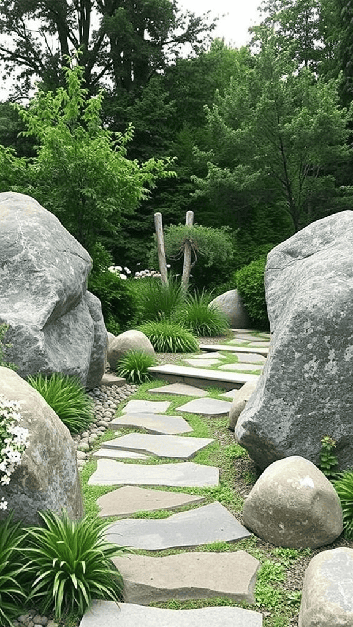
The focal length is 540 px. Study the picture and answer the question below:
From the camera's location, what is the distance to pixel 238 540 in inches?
114

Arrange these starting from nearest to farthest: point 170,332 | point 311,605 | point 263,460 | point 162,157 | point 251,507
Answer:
point 311,605, point 251,507, point 263,460, point 170,332, point 162,157

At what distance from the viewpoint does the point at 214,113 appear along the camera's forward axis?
1404 centimetres

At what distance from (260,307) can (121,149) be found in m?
4.19

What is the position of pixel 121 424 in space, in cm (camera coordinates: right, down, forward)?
(-49, 100, 489)

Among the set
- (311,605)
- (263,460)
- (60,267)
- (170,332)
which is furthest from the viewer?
(170,332)

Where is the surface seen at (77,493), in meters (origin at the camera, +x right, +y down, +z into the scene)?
(-0.51, 0.94, 2.82)

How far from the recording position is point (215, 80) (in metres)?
19.1

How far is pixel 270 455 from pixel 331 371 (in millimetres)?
690

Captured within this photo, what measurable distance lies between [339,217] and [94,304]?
2.82m

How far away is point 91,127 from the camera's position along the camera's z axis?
30.3 ft

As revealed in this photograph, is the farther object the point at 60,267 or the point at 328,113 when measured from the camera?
the point at 328,113

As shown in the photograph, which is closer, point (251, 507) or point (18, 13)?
point (251, 507)

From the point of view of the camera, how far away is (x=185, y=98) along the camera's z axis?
18719 millimetres

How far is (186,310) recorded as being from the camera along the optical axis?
9891mm

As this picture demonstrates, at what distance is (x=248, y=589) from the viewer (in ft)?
7.91

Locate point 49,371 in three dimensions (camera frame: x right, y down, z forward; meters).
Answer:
(-1.09, 0.50, 4.66)

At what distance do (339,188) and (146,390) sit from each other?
33.3ft

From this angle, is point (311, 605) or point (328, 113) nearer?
point (311, 605)

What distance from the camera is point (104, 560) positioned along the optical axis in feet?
7.98

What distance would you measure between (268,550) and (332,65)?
1693 cm

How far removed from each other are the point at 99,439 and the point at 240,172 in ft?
34.1

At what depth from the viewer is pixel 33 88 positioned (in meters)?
19.6
